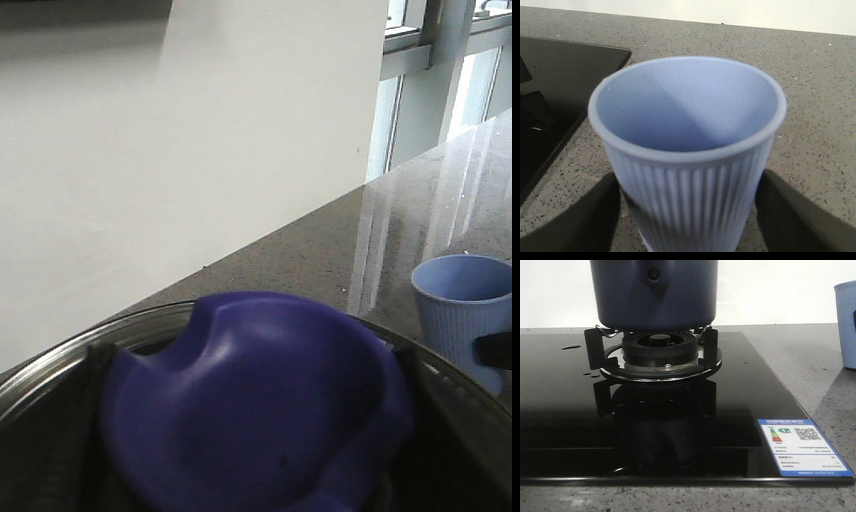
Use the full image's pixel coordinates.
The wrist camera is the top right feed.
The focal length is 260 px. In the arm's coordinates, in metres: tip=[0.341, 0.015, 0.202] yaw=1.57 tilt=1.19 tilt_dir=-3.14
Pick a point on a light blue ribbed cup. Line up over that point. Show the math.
Light blue ribbed cup: at (688, 142)
Going straight down, the gripper lands at: (691, 190)
Error right in the image ≈ -0.002 m
Error up in the image ≈ 0.056 m
Image right, in the arm's axes = (cos(yaw), sin(yaw)) = (cos(1.57), sin(1.57)) = (0.001, 1.000)
Image up, in the arm's axes = (-sin(yaw), cos(yaw)) = (-1.000, 0.001)
Move = error right × image right + error up × image up = -0.002 × (0.001, 1.000) + 0.056 × (-1.000, 0.001) = (-0.056, -0.002) m
New position = tip + move = (0.341, 0.015) + (-0.056, -0.002) = (0.285, 0.013) m
Distance to move = √((-0.056)² + (-0.002)²) = 0.056 m
Lined up already (within 0.02 m)? 0.056 ≥ 0.02, so no
